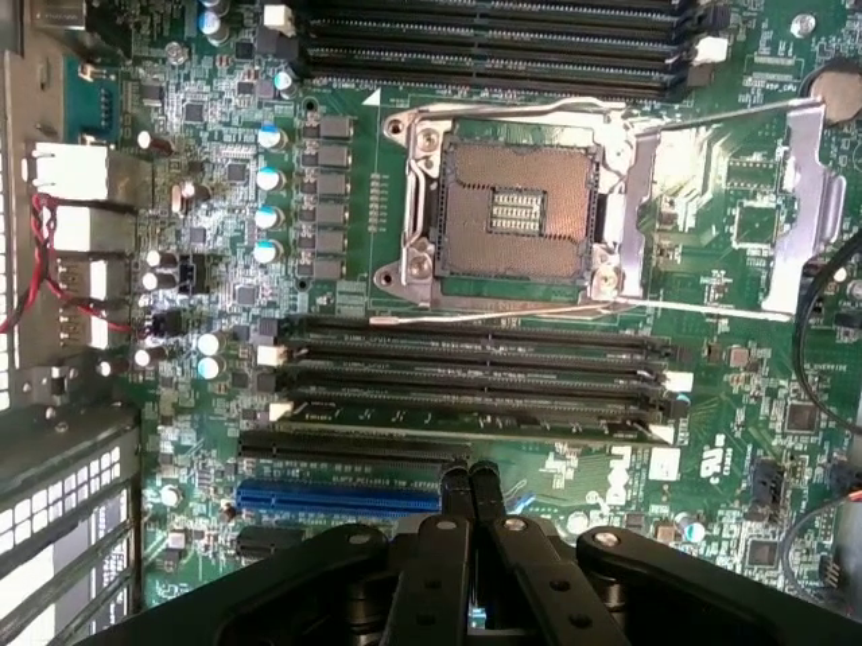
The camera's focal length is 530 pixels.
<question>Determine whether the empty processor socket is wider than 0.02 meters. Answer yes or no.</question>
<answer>Yes</answer>
